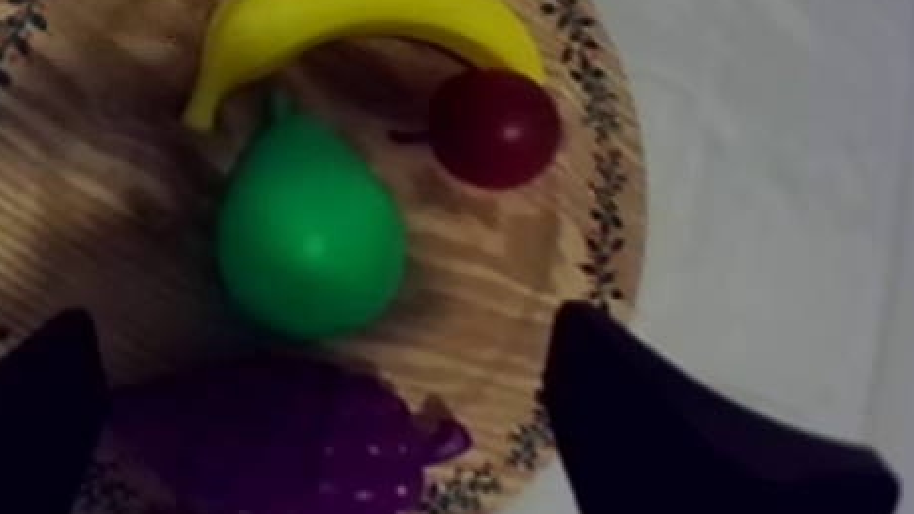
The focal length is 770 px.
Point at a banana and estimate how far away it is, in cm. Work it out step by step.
Position in the image: (353, 6)
Edge pixels: (203, 51), (508, 7)
Apparent span = √((508 - 203)² + (51 - 7)²) = 308 px
True span ≈ 11.9 cm
Distance = focal length · true span / apparent span = 770 · 11.9 / 308 = 29.8 cm
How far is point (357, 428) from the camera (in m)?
0.24
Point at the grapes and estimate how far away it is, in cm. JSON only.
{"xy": [264, 443], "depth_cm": 23.3}
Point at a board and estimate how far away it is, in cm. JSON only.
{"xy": [64, 119], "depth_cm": 26.2}
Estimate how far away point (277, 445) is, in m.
0.23
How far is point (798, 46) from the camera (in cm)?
39.0
